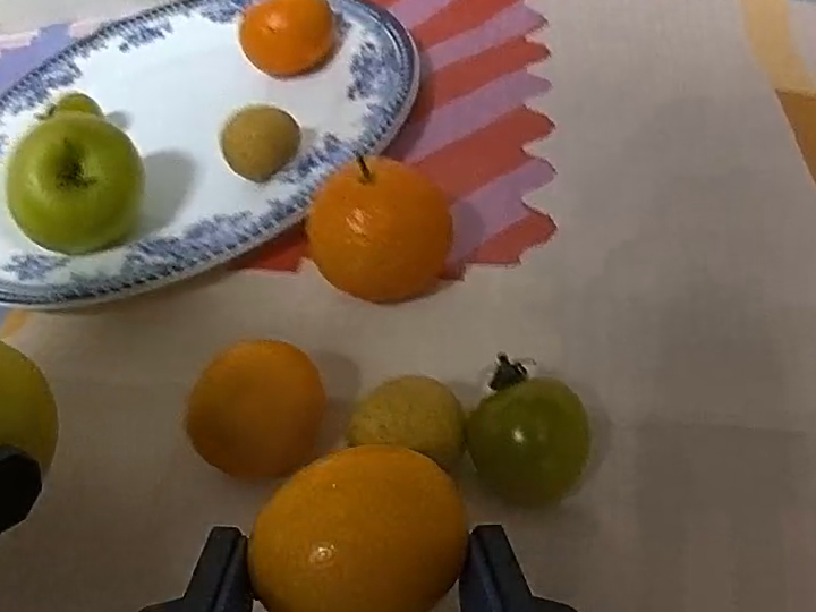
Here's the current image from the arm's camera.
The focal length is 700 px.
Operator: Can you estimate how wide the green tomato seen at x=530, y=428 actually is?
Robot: 2.7 centimeters.
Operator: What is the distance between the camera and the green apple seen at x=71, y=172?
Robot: 20.7 centimeters.
